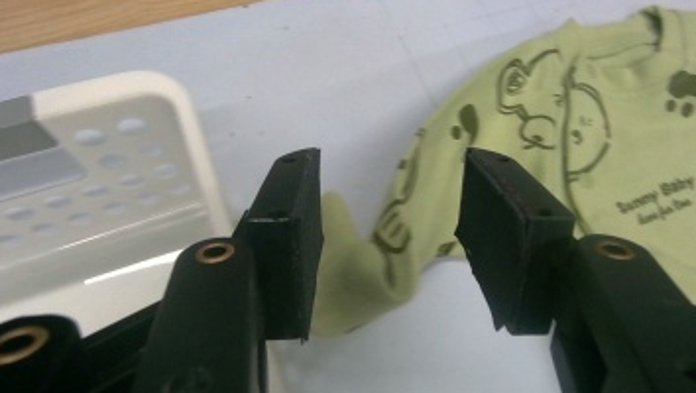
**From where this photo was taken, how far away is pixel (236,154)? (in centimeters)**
about 21.8 centimeters

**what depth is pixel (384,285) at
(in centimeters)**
about 18.2 centimeters

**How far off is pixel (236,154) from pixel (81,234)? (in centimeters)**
about 7.7 centimeters

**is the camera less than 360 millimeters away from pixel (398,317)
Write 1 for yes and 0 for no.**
1

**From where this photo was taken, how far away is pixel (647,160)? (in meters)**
about 0.227 meters

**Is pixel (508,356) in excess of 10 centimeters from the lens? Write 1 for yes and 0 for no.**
1

